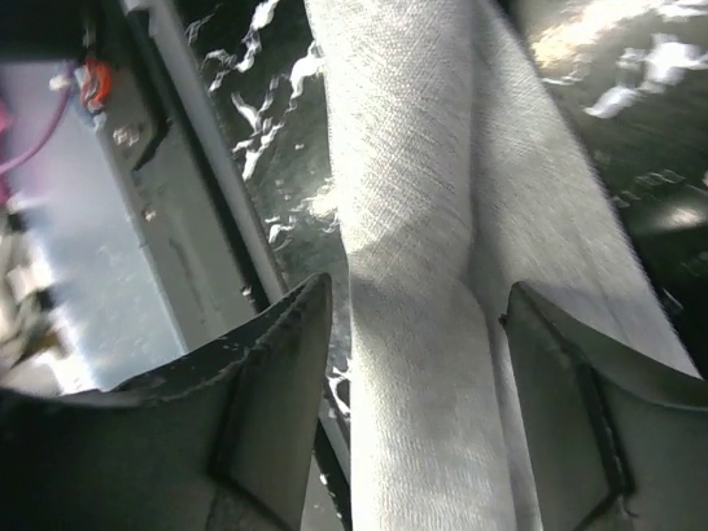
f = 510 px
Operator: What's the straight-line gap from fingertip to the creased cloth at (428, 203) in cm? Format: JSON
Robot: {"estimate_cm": 2.7}
